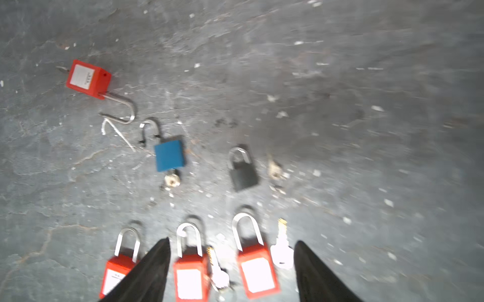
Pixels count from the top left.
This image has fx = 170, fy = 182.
[request] In standard pixel coordinates, does the red plastic-bodied padlock near (254, 260) have a larger x-coordinate than the blue padlock near (169, 151)?
1: yes 2: no
[reply] 1
[request] To slide the blue padlock near (169, 151) to the nearest side edge of the photo, which way should it move, left or right?
1: left 2: right
[reply] 1
